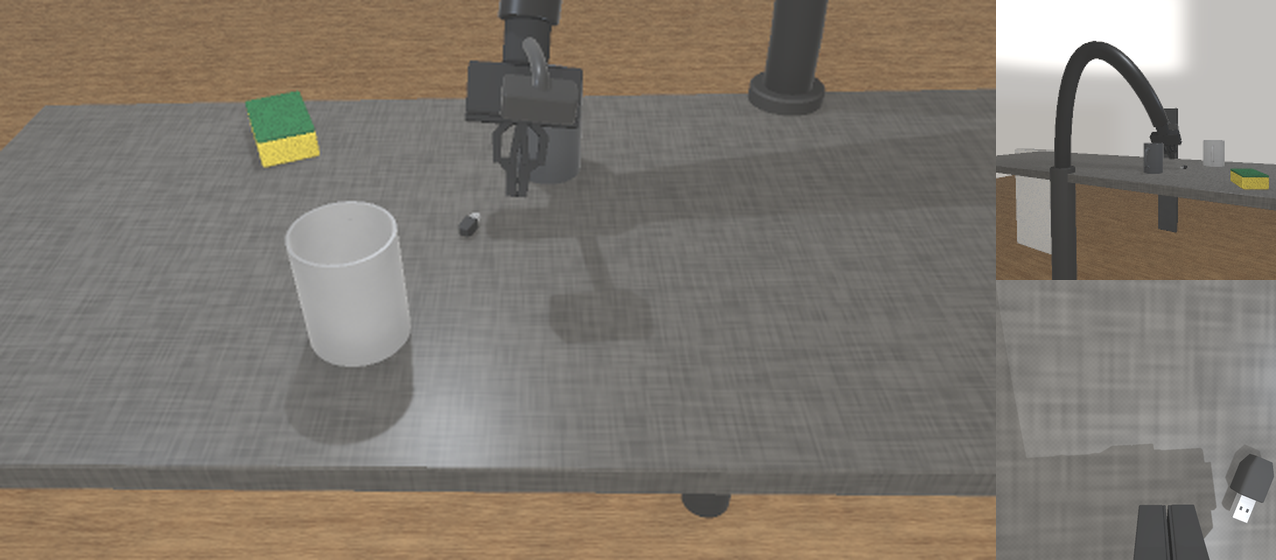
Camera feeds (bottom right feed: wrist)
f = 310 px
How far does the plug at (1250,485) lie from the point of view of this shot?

5.6 inches

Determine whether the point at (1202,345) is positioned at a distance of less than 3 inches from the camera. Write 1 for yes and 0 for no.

0

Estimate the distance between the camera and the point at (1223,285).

6.0 inches

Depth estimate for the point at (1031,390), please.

5.7 inches

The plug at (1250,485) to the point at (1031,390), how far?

4.4 inches

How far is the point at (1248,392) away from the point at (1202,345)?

1.3 inches

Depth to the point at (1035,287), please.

5.7 inches

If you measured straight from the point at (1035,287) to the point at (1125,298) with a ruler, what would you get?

1.6 inches

